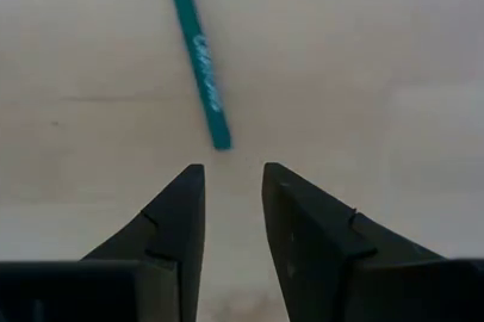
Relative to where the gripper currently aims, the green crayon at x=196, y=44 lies 1.0 cm left and 2.8 cm up.
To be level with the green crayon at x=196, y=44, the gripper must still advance 6.9 cm.
